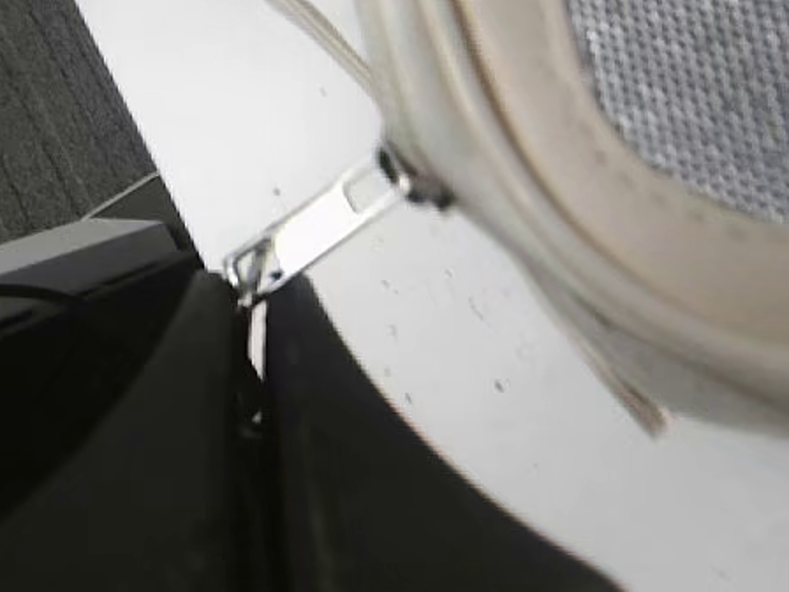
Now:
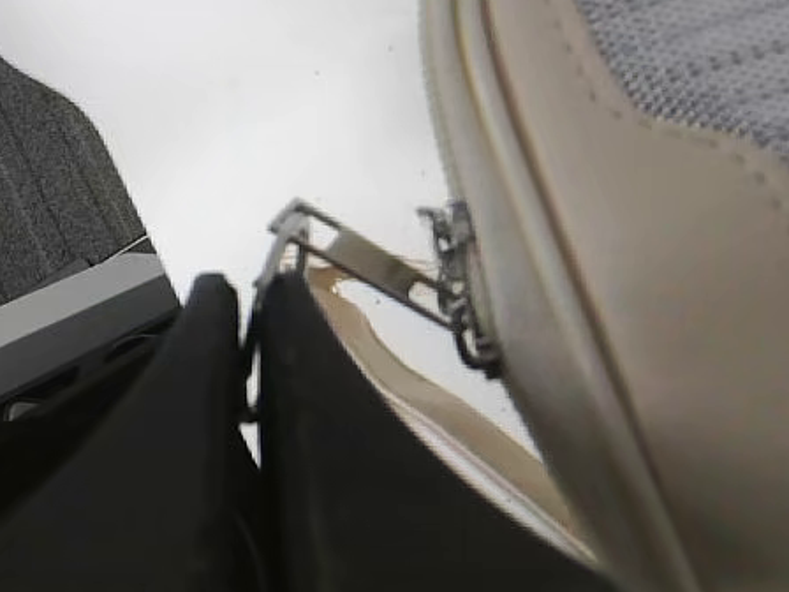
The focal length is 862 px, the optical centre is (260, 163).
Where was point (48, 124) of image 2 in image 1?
[13, 101]
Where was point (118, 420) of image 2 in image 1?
on the gripper
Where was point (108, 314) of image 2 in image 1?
[67, 265]
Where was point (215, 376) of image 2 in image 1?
on the gripper
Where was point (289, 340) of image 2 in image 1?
on the gripper
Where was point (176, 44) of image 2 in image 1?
out of view
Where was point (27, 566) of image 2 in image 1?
on the gripper
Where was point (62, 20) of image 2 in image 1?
out of view
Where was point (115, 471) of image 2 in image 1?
on the gripper
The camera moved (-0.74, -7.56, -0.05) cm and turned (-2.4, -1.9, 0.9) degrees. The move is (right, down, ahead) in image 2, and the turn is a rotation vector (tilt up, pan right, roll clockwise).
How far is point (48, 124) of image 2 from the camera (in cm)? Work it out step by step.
Match in image 1: (13, 101)
Lens distortion: small
With the camera's turn undone = (13, 101) rotated by (2.4, 1.9, -0.9) degrees = (42, 69)
Parallax in y = 69 − 124 = -55 px
Pixels from centre = 69 − 163 = -94 px
Depth = (focal length × move down − pixels from centre × move ahead) / parallax = (862 × (-7.56) − (-94) × (-0.05)) / (-55) = (-6516.72 − 4.7) / (-55) = -6521.42 / (-55) = 118.6 cm
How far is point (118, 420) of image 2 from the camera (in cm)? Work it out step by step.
Match in image 1: it moves with the camera, so can't triangulate
Depth ≈ 8.2 cm
